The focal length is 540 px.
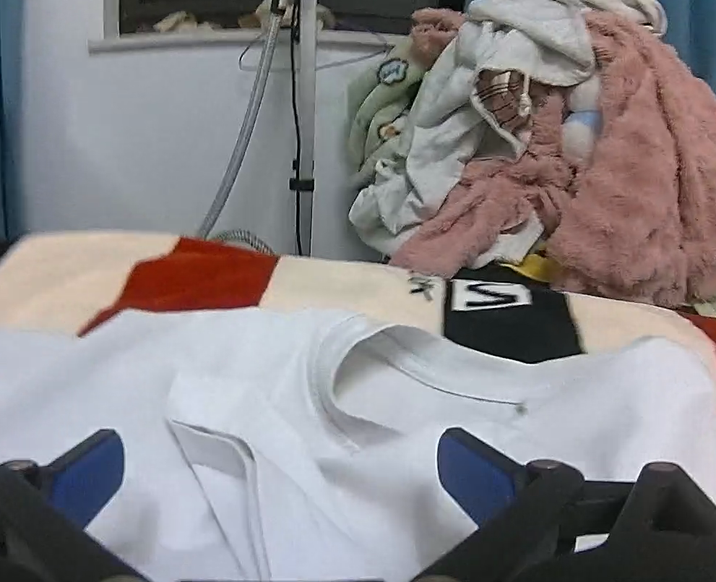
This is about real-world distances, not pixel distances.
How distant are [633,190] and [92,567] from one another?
87.3cm

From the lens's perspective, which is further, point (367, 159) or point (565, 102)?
point (367, 159)

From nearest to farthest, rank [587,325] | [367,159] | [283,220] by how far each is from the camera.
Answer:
1. [587,325]
2. [367,159]
3. [283,220]

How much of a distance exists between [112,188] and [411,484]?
5.015 ft

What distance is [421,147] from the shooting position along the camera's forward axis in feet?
3.128

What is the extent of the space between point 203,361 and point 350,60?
1.191 m

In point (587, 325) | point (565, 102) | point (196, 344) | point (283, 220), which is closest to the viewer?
point (196, 344)

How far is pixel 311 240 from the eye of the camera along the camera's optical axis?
1236 mm

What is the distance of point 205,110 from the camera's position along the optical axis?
136.6cm

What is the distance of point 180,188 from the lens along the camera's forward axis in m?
1.448

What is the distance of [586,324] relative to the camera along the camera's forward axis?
1.110 ft

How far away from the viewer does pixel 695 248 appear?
0.832 metres

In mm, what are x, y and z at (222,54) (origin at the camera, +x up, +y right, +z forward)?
(640, -345, 1309)

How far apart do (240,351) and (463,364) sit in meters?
0.116

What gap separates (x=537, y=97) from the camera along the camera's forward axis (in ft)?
2.874

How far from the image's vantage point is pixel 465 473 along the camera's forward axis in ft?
0.381

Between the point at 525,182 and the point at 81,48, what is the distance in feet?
4.164

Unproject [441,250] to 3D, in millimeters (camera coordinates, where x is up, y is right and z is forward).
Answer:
(69, 142, 905)

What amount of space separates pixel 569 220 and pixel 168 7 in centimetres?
125.5

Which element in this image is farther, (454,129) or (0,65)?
(0,65)

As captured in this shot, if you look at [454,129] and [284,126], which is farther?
[284,126]

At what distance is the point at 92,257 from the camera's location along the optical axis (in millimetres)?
341

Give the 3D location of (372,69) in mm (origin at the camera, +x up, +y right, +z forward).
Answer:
(493, 43, 1129)
